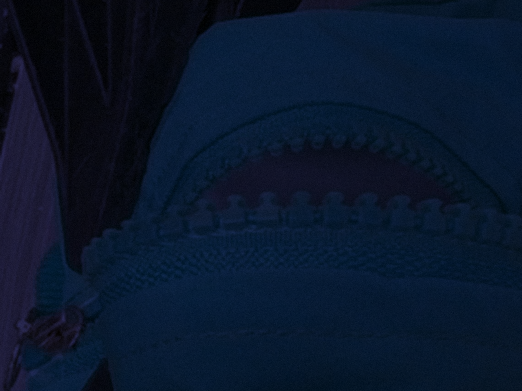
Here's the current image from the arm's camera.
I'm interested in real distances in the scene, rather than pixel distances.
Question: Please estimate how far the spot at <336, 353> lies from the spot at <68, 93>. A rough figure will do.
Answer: Around 0.12 m

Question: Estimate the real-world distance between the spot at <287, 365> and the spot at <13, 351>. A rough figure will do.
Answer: Around 0.28 m

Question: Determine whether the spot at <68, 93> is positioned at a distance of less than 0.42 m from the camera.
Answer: Yes

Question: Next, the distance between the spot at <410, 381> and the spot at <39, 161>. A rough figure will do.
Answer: Around 0.30 m

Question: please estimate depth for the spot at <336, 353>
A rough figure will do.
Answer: Around 0.09 m

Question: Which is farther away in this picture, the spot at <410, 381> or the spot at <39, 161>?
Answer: The spot at <39, 161>

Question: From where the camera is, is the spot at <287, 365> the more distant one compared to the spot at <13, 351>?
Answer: No

